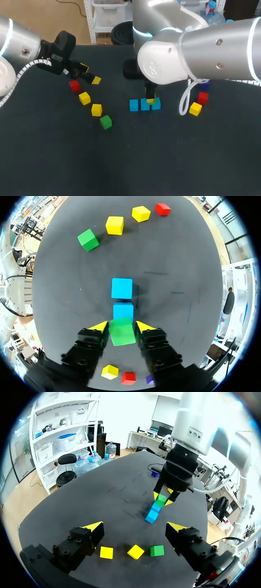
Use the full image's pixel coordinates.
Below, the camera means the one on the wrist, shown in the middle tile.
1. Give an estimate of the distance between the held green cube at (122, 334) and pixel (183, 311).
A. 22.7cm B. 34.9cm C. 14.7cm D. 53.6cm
C
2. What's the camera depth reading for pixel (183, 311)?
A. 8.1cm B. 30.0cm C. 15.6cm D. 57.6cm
C
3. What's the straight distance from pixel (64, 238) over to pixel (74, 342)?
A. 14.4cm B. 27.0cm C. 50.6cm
B
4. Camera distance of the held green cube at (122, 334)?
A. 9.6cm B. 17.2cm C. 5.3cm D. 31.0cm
A
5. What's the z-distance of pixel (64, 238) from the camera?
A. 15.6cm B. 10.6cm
A
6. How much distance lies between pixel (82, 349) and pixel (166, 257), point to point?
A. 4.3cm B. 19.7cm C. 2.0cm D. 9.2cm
B
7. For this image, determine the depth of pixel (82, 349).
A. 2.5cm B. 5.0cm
B
